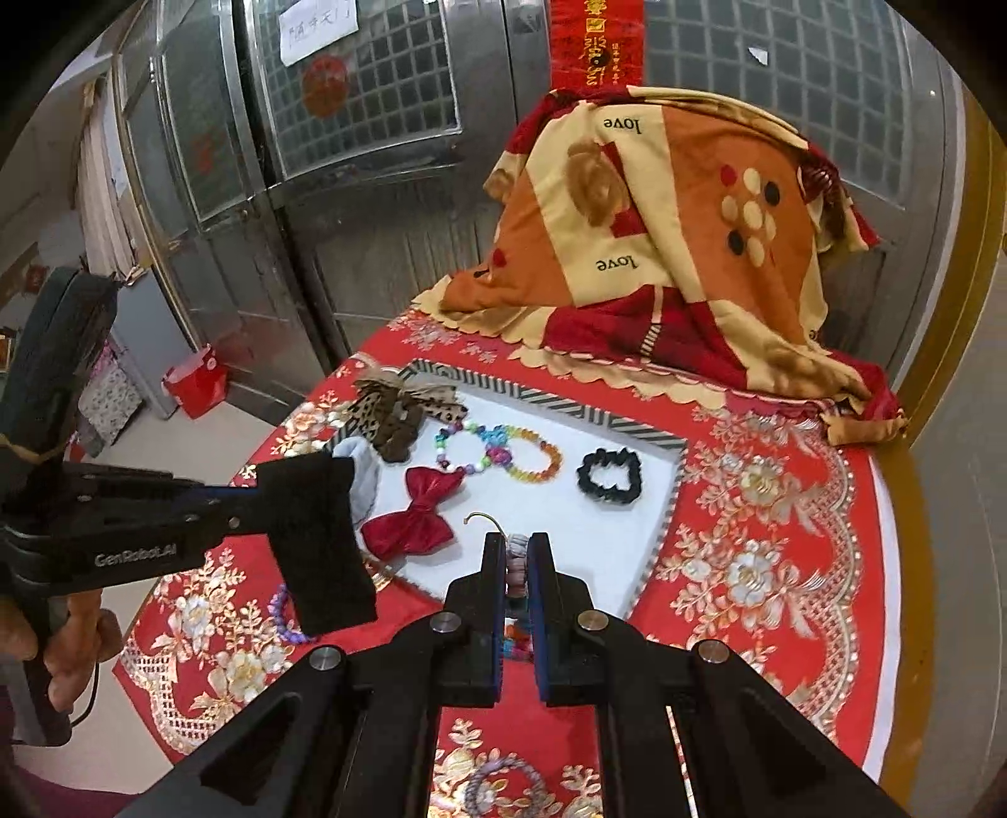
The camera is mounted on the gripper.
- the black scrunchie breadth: 6.0 centimeters
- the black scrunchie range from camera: 36.0 centimeters
